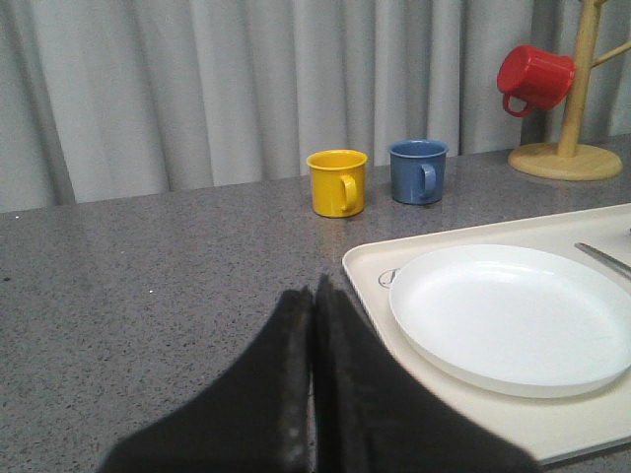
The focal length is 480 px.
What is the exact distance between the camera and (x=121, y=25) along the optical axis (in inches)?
25.86

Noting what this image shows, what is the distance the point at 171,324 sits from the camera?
16.97 inches

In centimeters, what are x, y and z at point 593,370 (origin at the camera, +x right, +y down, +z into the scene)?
(19.5, 11.0, 34.4)

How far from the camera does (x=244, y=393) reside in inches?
2.83

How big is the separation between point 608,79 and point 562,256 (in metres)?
0.449

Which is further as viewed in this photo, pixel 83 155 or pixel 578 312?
pixel 83 155

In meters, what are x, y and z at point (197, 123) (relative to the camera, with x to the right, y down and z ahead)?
(-0.181, -0.139, 0.739)

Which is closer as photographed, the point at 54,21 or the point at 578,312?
the point at 578,312

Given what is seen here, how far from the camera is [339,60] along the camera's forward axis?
2.461 feet

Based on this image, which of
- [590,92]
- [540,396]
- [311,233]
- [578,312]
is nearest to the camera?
[540,396]

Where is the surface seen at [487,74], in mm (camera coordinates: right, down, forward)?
(281, -231, 801)

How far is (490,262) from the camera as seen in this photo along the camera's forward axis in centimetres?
47.4

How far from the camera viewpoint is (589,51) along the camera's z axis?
0.681m

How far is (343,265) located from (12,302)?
1.092 ft

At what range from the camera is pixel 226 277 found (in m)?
0.502

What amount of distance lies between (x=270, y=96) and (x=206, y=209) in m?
0.206

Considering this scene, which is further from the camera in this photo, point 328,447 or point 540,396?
point 540,396

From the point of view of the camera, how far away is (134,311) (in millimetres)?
455

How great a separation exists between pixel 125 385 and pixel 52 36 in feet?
1.646

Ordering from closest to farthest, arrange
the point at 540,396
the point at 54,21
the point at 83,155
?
the point at 540,396, the point at 54,21, the point at 83,155

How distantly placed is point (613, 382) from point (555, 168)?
44.3 cm

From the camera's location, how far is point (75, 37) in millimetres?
650
